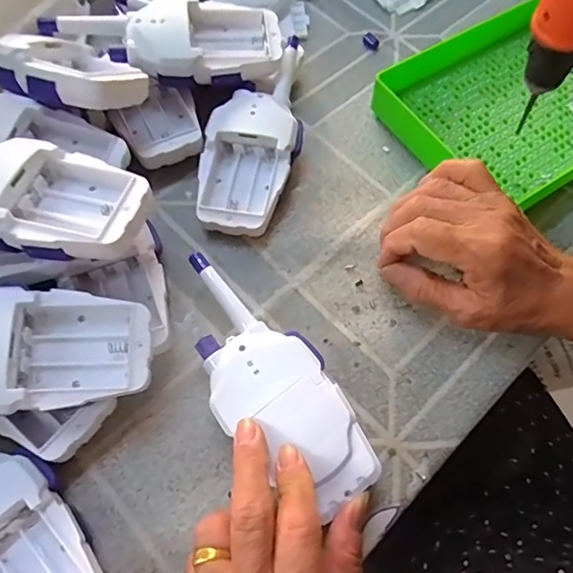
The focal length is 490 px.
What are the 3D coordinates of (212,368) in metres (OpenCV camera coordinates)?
(-0.043, 0.047, 0.285)

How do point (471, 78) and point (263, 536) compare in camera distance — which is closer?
point (263, 536)

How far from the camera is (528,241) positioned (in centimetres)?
28.5

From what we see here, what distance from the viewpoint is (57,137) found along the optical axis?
324mm

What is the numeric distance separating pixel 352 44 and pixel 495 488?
38.7cm

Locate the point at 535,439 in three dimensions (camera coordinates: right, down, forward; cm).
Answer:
(19.8, 12.2, 39.2)

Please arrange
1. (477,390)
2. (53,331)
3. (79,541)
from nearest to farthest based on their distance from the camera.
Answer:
1. (79,541)
2. (53,331)
3. (477,390)

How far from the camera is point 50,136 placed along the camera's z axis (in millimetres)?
323

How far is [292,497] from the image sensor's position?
0.754 ft

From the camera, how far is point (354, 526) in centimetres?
24.9

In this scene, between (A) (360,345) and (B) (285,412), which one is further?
(A) (360,345)

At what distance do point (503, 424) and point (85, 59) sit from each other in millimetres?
416

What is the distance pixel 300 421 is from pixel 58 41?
0.946 feet

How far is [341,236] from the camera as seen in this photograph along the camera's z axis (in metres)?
0.350

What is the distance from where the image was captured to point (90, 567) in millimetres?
240

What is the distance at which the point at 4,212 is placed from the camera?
249mm

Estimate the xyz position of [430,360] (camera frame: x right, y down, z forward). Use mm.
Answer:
(92, 48, 317)

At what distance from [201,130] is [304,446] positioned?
0.228m

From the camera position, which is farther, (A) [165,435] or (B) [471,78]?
(B) [471,78]

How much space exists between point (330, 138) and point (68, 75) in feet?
0.625

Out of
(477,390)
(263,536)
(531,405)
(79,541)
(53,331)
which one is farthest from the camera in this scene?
(531,405)

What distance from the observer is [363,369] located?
12.29 inches

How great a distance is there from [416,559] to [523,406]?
16.3 cm
